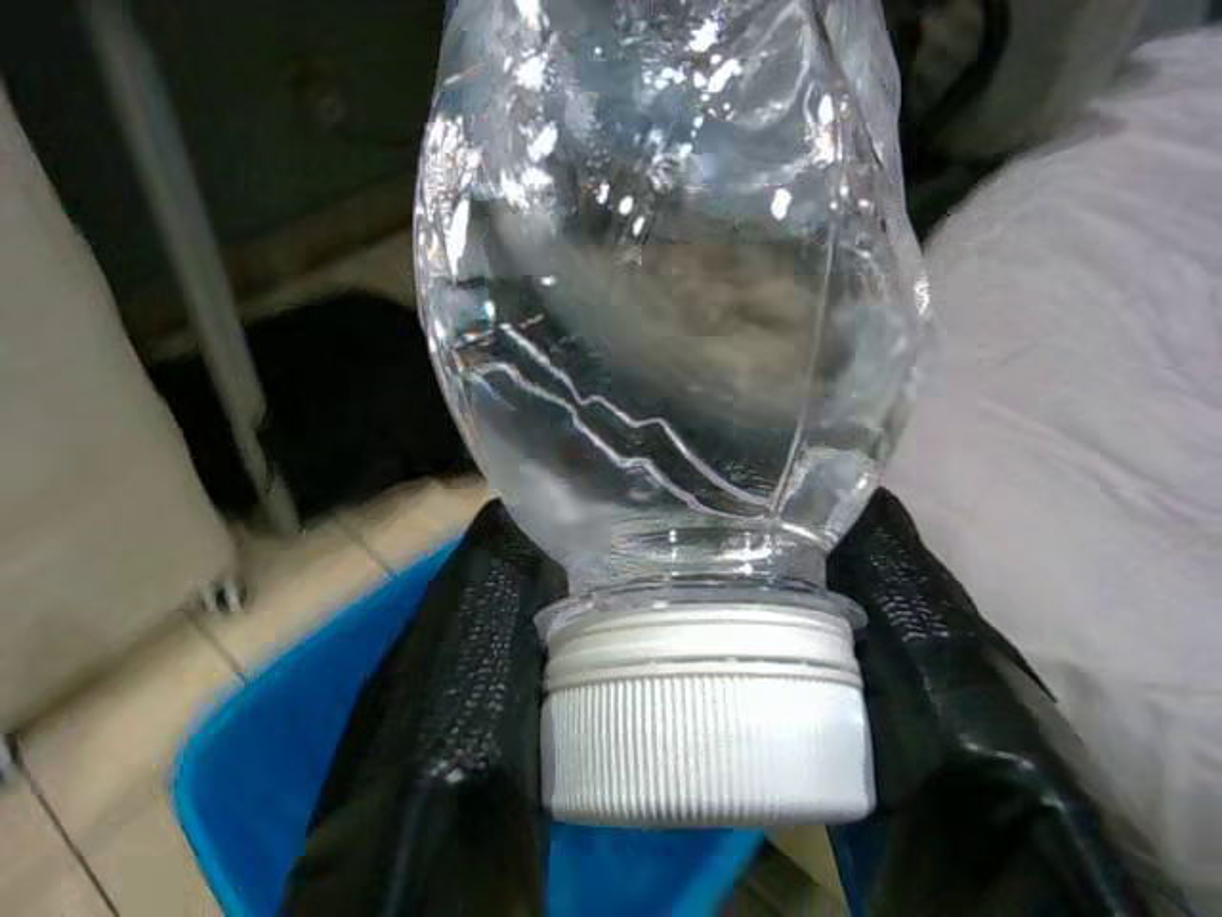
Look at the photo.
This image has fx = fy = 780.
Do you know how wide the white cap is?
1.7cm

What's the end-to-end length of the white cap?
2.6cm

